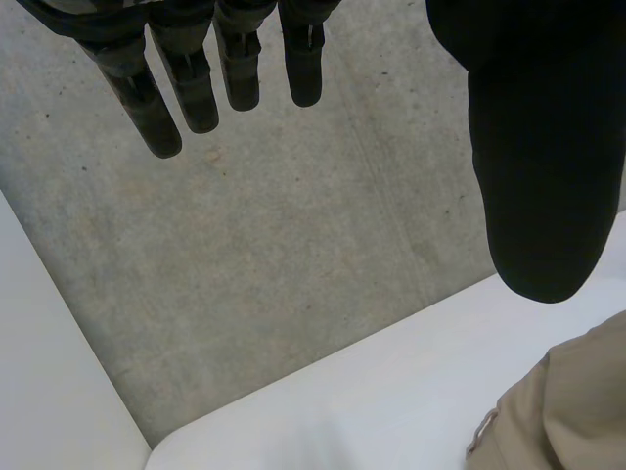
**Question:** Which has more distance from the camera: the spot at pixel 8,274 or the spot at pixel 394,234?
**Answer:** Between the spot at pixel 394,234 and the spot at pixel 8,274, the greater distance from the camera belongs to the spot at pixel 394,234.

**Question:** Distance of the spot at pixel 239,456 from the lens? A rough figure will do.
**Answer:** From the lens, the spot at pixel 239,456 is about 55 cm away.

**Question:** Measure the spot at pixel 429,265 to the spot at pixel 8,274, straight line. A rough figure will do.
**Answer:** The straight-line distance between the spot at pixel 429,265 and the spot at pixel 8,274 is 67 cm.

